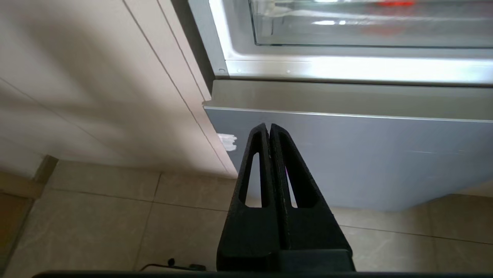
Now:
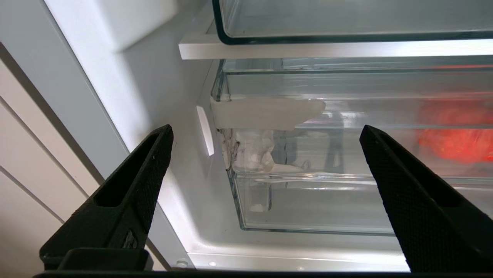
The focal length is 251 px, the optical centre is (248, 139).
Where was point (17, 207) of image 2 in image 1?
[123, 44]
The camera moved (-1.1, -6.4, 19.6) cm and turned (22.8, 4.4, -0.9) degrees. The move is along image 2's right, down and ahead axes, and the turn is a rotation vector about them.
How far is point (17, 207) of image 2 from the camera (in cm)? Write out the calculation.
Same point in image 1: (123, 44)
Lens distortion: too large to triangulate
Depth by eye ~ 26.6 cm
